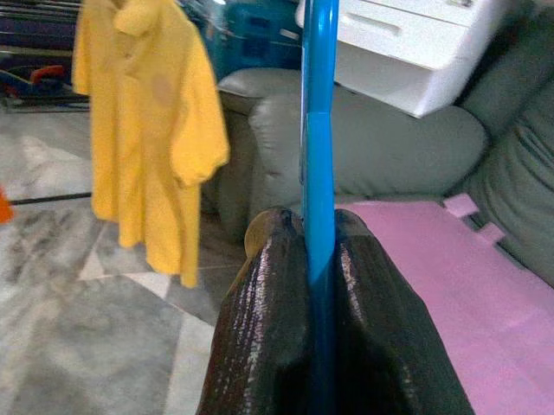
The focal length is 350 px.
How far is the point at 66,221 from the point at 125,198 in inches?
17.44

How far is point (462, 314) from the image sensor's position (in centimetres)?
54.3

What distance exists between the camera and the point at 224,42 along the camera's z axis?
2.867ft

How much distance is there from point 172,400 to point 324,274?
82.7cm

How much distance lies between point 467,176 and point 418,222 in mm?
236

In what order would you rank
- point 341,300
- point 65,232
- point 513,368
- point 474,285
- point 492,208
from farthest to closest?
point 65,232 > point 492,208 > point 474,285 > point 513,368 > point 341,300

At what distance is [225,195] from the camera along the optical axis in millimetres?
970

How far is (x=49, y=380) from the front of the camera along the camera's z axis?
29.32 inches

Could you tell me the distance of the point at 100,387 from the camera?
2.455 feet

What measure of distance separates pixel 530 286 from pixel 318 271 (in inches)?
29.42

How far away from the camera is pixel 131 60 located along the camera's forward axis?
627 millimetres

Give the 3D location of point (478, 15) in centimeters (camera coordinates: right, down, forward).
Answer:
(35.9, -33.5, 62.1)

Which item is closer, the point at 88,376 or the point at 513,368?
the point at 513,368

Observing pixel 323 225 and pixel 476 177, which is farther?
pixel 476 177

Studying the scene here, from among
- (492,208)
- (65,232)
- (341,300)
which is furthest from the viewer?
(65,232)

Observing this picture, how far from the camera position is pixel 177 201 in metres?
0.752

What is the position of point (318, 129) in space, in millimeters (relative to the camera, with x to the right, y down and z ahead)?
(10, -18, 83)

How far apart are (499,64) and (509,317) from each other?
63.1 cm

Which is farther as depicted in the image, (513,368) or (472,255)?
(472,255)

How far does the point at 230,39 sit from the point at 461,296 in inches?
29.71

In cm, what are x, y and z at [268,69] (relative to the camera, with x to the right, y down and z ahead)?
(-1.9, -33.2, 86.4)

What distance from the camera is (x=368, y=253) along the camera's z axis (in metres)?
0.069

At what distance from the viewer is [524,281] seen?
651mm
